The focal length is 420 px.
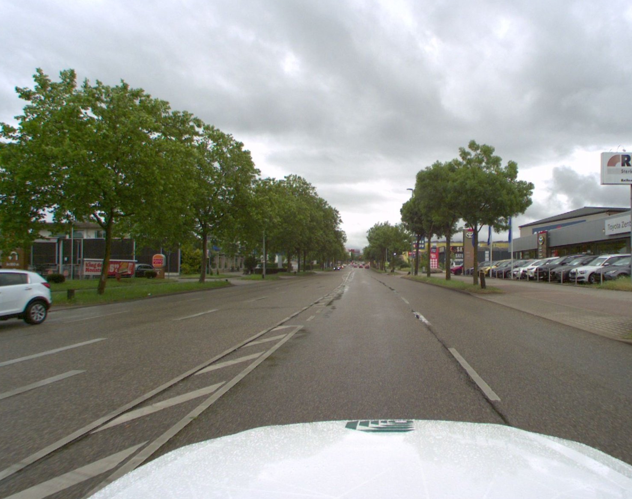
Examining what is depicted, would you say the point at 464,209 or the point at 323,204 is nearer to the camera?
the point at 464,209

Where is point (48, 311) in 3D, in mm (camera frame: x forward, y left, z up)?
(13780, 7927, -1867)

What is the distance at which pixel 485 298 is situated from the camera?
16286 millimetres

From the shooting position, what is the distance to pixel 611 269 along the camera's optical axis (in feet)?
62.8

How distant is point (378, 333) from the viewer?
29.0ft

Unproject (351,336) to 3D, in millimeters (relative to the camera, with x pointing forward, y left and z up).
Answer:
(8585, -791, -1793)

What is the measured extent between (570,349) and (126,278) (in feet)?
116

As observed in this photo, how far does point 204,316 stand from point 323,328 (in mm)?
4686

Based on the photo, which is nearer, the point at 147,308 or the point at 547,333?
the point at 547,333

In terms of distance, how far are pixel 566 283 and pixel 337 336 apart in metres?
19.3

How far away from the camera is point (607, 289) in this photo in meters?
17.3

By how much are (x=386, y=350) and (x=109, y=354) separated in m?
4.86

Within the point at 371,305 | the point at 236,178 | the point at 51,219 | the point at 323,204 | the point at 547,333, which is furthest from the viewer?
the point at 323,204

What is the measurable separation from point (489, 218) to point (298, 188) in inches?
1952

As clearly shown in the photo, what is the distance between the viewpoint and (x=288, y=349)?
25.4 ft

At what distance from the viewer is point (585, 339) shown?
7.17 m

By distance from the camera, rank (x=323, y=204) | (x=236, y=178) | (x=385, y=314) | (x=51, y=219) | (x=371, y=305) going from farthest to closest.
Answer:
(x=323, y=204) > (x=236, y=178) > (x=51, y=219) > (x=371, y=305) > (x=385, y=314)

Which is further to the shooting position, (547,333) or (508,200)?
(508,200)

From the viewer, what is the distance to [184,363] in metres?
6.70

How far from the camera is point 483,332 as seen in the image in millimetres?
8553

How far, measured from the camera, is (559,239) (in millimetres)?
34529

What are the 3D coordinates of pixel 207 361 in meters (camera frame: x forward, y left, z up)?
(6.93, 1.68, -1.78)

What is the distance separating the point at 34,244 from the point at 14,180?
3.23 metres
